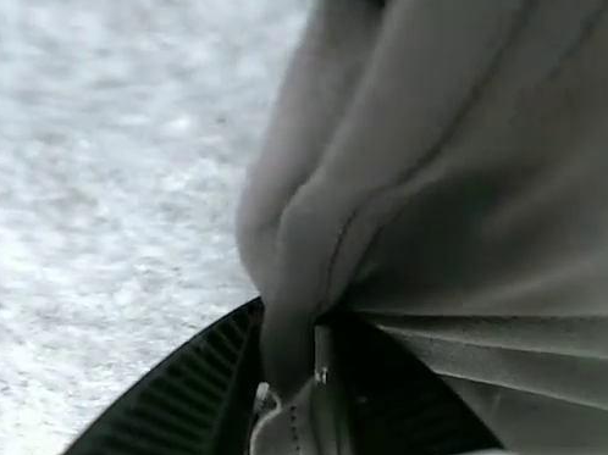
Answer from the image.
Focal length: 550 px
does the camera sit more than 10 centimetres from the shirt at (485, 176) no
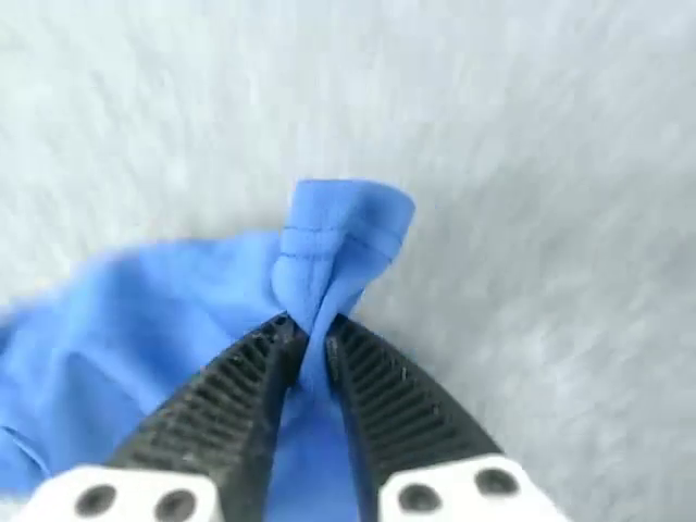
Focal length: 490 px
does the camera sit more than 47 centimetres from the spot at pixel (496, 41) no
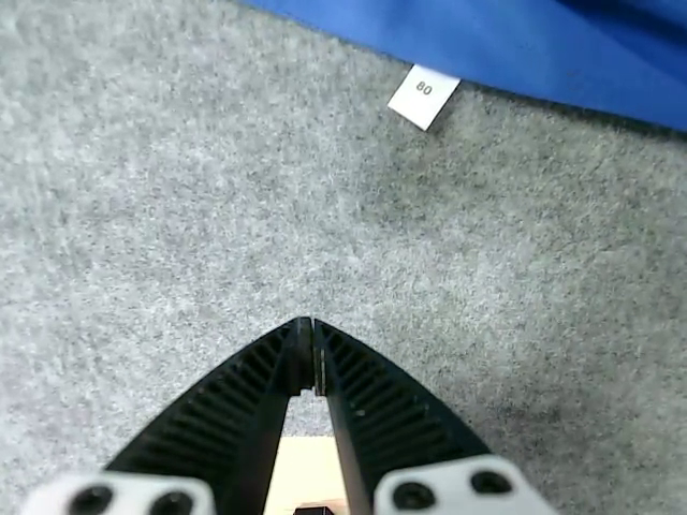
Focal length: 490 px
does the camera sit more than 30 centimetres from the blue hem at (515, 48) no
